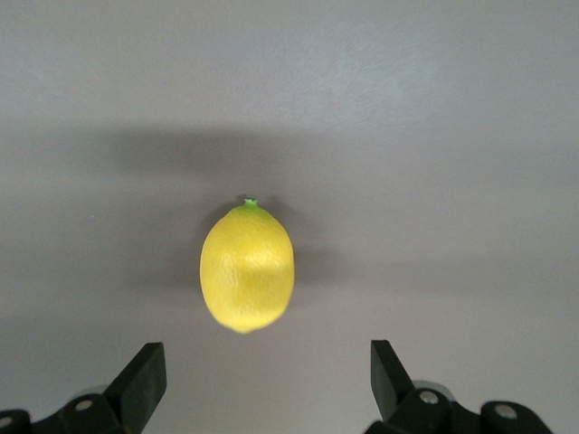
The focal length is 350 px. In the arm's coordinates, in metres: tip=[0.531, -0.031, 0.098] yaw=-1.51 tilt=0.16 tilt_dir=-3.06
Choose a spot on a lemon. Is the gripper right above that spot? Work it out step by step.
Lemon: at (248, 267)
Going straight down, the gripper lands at: (273, 290)
Gap right in the image ≈ -0.014 m
Gap up in the image ≈ 0.017 m
Image right, in the arm's axes = (cos(yaw), sin(yaw)) = (cos(-1.51), sin(-1.51)) = (0.061, -0.998)
Image up, in the arm's axes = (-sin(yaw), cos(yaw)) = (0.998, 0.061)
Move = gap right * image right + gap up * image up = -0.014 * (0.061, -0.998) + 0.017 * (0.998, 0.061) = (0.016, 0.015) m
Goal = tip + move = (0.531, -0.031) + (0.016, 0.015) = (0.547, -0.016) m
Length of the move = sqrt(0.016^2 + 0.015^2) = 0.022 m
Lined up (within 0.02 m)? 0.022 >= 0.02, so no
